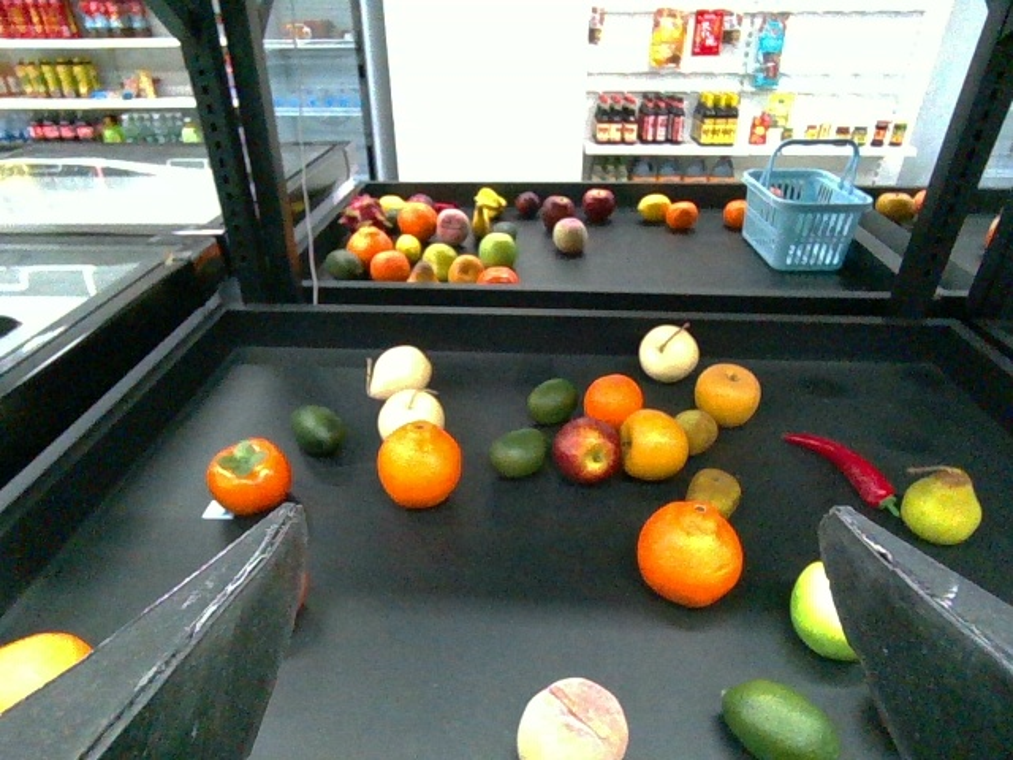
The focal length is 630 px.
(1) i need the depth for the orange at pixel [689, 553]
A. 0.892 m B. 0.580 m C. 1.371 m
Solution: B
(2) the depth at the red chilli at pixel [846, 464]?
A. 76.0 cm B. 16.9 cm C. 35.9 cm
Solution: A
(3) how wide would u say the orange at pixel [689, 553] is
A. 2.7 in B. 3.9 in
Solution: B
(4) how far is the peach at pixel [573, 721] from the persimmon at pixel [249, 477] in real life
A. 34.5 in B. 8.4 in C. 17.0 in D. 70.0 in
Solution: C
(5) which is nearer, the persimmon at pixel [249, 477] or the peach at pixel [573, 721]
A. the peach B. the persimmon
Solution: A
